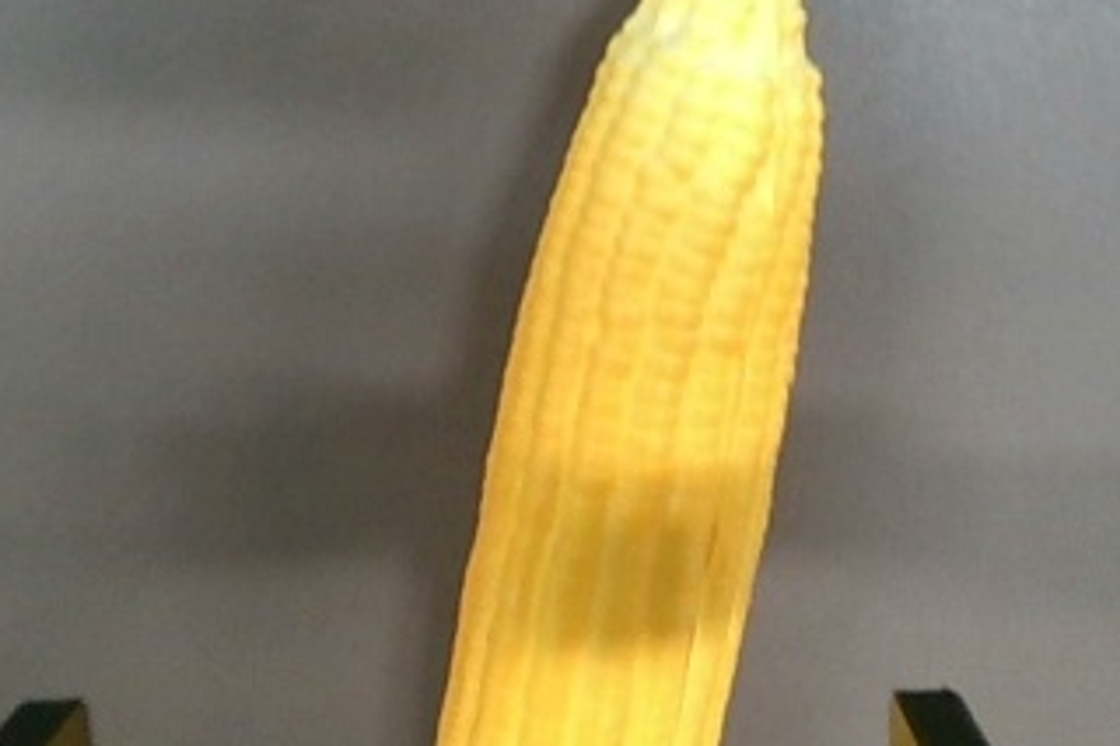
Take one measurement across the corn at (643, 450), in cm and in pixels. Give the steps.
True size: about 4.5 cm
Opposite edges: (498, 423), (773, 475)
Size in the image = sqrt((773 - 498)^2 + (475 - 423)^2) = 280 px
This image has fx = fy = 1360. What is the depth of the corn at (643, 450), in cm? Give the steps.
Depth = focal length * true size / size in the image = 1360 * 4.5 / 280 = 21.9 cm
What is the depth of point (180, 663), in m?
0.265
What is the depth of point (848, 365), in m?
0.248
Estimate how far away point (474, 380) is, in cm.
25.1
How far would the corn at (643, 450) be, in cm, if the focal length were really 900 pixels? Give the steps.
Depth = focal length * true size / size in the image = 900 * 4.5 / 280 = 14.5 cm
